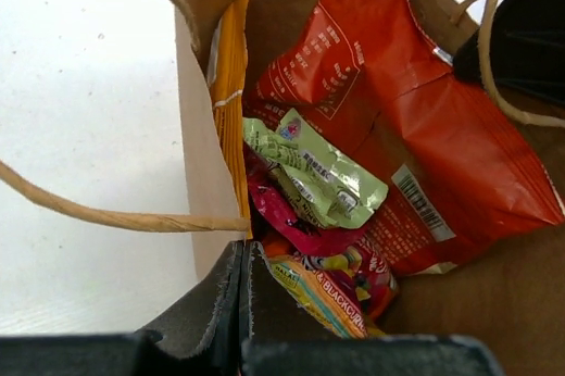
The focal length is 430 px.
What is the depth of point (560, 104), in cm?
16.0
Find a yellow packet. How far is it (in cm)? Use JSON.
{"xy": [227, 53], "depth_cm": 21.2}
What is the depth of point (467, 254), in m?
0.241
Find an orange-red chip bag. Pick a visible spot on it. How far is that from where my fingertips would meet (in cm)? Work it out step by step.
Where the fingertips would meet: at (246, 249), depth: about 14.8 cm
Orange-red chip bag: at (365, 77), depth: about 23.5 cm
Forward = object depth - fingertip depth = 23.5 - 14.8 = 8.7 cm
Right of the fingertips: about 6.1 cm
Down from the fingertips: about -8.1 cm
Total distance = sqrt(forward^2 + right^2 + down^2) = sqrt(8.7^2 + 6.1^2 + (-8.1)^2) = 13.4 cm
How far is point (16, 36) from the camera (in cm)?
48.3
